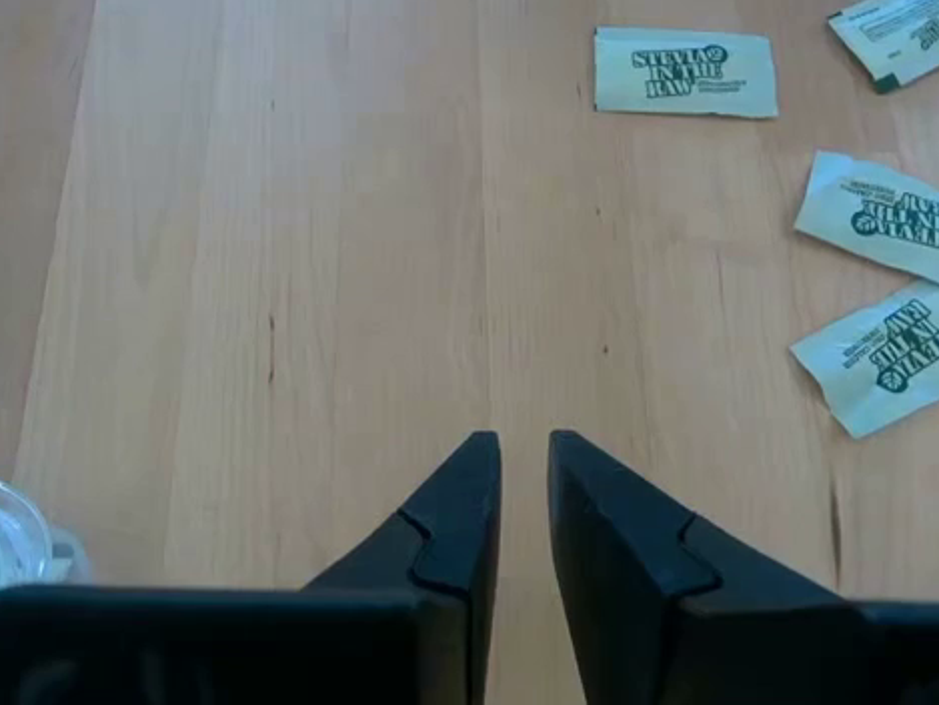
Compute the real length of the white sachet at 669,71. A rough figure will do. Tell me briefly.
6 cm.
Range to the white sachet at 669,71? A rough figure will do. Tell me briefly.
23 cm, roughly.
What's the z-distance of the pale sachet at 919,345 from the camera? A rough figure will do. Answer in a sentence.
It's roughly 20 cm from the lens.
Distance of the pale sachet at 919,345 relative to the white sachet at 669,71? A rough figure will do. Tell me briefly.
12 cm
